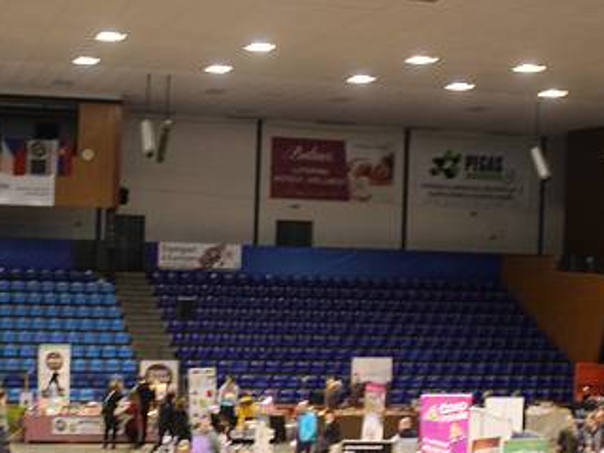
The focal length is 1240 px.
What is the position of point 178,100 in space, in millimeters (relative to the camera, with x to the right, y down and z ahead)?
(-2713, -2749, 27019)

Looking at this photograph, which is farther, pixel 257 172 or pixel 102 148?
pixel 257 172

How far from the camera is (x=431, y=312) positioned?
29.8 meters

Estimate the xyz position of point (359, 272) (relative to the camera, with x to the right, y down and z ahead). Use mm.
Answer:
(1402, 1141, 30573)

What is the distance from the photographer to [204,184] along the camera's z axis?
30.6m

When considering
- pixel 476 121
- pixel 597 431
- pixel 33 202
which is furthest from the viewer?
pixel 476 121

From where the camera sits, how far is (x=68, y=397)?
73.6ft

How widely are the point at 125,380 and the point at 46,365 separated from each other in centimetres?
249

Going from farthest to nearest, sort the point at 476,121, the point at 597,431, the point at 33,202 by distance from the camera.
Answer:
the point at 476,121 > the point at 33,202 > the point at 597,431

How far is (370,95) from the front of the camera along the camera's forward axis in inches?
951

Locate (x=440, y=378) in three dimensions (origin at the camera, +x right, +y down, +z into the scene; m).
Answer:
(2.98, 3.29, 26.95)

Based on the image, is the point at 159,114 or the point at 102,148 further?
the point at 159,114

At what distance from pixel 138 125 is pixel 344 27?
15.1m

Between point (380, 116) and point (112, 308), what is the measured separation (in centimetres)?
756

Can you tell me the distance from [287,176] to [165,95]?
252 inches

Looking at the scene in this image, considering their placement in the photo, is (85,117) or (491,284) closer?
(85,117)

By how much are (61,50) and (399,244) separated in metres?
15.0

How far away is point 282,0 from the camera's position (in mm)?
14108

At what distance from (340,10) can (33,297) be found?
13.7m

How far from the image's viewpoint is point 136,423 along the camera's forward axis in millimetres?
21301

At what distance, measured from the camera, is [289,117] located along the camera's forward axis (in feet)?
98.0

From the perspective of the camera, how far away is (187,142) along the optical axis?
3041 centimetres

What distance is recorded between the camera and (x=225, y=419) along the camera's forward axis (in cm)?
2108
